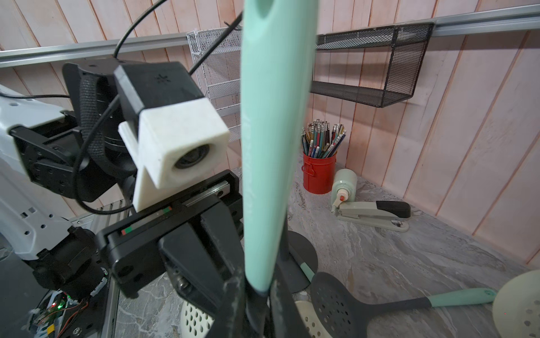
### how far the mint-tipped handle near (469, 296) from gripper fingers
Approx. 44.6 cm

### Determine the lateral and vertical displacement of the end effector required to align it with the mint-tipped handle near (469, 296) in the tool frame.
35.4 cm right, then 23.6 cm down

